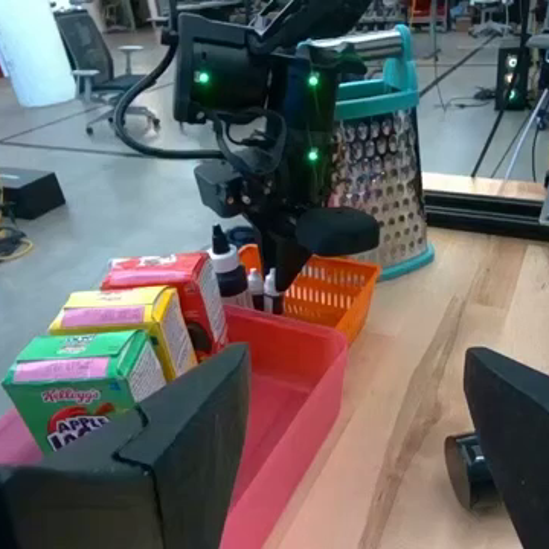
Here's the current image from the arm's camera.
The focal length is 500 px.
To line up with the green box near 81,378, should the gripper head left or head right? left
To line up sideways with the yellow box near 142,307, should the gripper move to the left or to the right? left
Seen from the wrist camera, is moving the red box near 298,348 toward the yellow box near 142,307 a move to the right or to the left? left
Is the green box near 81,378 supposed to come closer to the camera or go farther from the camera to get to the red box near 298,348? farther
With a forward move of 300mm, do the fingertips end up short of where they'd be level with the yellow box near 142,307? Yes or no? no
